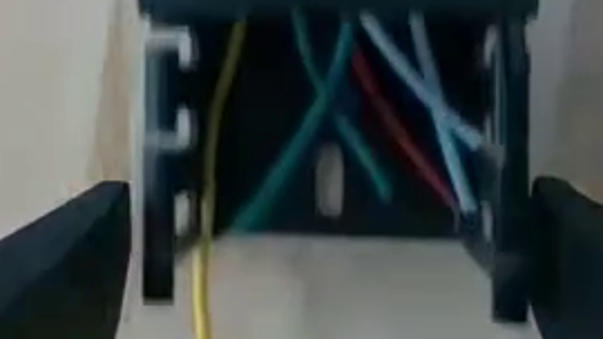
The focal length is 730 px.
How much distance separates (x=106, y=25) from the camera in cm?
14.7

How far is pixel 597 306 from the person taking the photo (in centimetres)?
8.8

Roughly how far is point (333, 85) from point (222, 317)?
0.180ft

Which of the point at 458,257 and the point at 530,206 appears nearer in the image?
the point at 530,206

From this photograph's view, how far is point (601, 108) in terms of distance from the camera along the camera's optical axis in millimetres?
145

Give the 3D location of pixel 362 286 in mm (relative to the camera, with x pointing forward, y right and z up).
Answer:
(152, 12, -23)

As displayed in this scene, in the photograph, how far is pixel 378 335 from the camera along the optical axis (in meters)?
0.153

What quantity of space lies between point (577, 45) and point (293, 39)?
5.6cm

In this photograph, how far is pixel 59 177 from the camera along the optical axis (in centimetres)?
15.2

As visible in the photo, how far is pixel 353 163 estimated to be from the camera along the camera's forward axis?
140 millimetres

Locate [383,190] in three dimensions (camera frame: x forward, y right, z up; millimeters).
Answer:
(141, 15, -4)

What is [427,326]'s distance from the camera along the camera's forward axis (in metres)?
0.153

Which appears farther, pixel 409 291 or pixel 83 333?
pixel 409 291

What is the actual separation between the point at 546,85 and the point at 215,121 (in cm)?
6.5

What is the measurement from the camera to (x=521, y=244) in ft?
0.339

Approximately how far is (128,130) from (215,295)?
0.128 ft

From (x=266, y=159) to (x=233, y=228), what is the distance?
16 millimetres

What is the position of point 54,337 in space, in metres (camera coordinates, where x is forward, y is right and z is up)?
(0.077, -0.026, -0.018)

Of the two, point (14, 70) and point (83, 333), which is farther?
point (14, 70)

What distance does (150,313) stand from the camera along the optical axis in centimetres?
15.5

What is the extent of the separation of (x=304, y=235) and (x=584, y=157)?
0.057 meters
